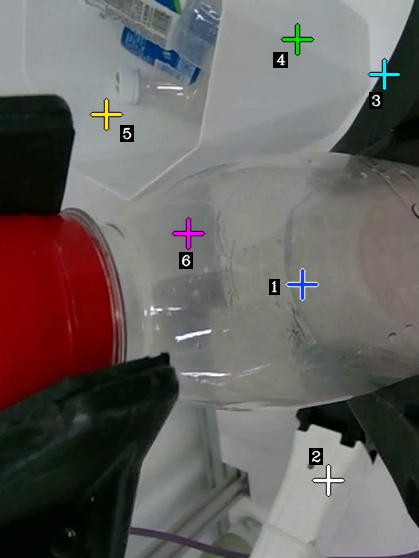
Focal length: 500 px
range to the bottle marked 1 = 8.1 cm
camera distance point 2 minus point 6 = 34.8 cm
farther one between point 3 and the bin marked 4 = The bin marked 4
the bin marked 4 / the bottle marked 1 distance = 32.6 cm
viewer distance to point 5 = 45.7 cm
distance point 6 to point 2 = 40.7 cm
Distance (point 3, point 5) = 41.0 cm
